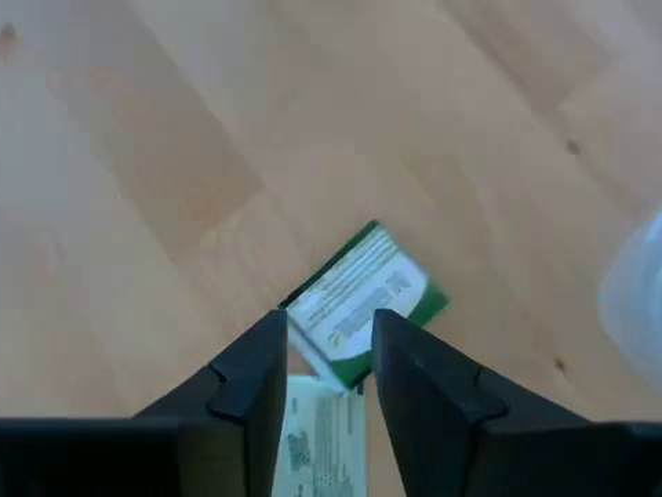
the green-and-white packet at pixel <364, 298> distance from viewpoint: 16.1 cm
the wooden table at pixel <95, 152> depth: 18.0 cm
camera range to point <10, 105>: 18.7 cm
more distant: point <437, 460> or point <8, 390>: Point <8, 390>
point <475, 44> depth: 17.0 cm
